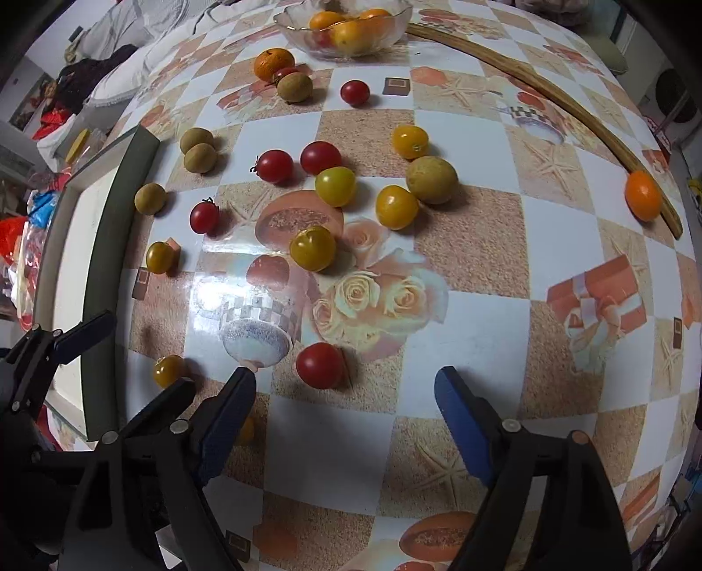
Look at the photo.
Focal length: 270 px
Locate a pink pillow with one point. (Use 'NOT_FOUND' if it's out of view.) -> NOT_FOUND
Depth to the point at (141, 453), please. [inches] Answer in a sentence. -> The point at (141, 453) appears at a camera distance of 2.2in.
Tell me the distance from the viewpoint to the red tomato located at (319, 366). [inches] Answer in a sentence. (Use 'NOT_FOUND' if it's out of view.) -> Judging by eye, the red tomato located at (319, 366) is 4.5in from the camera.
